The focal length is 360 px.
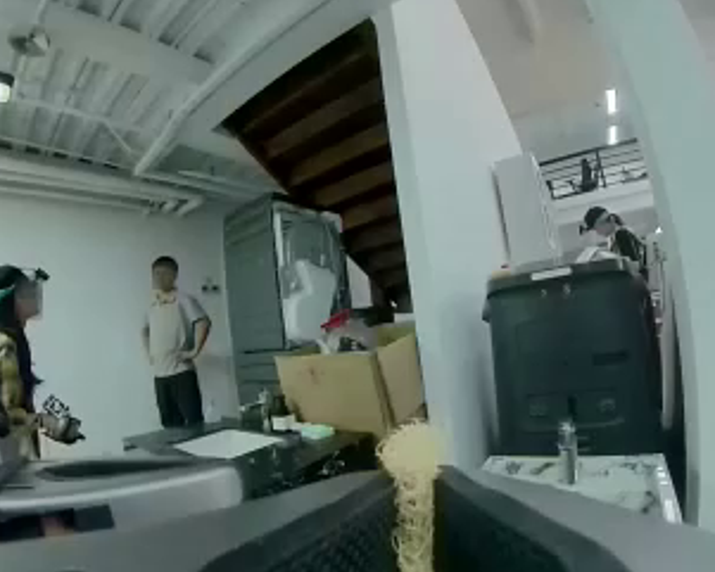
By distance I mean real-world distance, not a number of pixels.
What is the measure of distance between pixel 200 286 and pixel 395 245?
1902 mm

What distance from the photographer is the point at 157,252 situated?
3176 mm

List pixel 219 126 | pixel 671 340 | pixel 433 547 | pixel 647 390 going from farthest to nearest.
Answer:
pixel 219 126 → pixel 671 340 → pixel 647 390 → pixel 433 547

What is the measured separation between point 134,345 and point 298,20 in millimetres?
2709

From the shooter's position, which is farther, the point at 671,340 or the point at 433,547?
the point at 671,340

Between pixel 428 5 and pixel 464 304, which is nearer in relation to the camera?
pixel 464 304

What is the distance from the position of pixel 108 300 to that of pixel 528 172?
3.347 meters

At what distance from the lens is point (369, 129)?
2.287 metres

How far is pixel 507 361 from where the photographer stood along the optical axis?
46.11 inches

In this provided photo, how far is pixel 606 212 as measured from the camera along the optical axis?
214.9 centimetres

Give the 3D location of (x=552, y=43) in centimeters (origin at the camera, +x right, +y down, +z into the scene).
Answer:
(208.7, -277.4, 321.7)

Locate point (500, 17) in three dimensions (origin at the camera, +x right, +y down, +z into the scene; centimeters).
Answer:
(131.1, -268.7, 289.2)

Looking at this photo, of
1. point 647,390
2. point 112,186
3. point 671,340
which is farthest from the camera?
point 112,186

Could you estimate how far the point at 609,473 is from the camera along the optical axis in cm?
66.5

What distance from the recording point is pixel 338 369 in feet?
3.995

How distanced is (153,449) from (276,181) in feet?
6.652

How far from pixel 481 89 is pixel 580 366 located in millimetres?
2361

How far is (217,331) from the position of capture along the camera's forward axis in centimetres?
342.2

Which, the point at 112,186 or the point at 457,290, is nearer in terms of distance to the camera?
the point at 457,290

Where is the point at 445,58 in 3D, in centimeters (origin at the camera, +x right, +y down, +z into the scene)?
(48.6, -137.5, 190.2)

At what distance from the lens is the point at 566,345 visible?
1.032 meters

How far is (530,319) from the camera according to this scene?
110.8 cm

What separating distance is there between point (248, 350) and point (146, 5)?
6.234ft
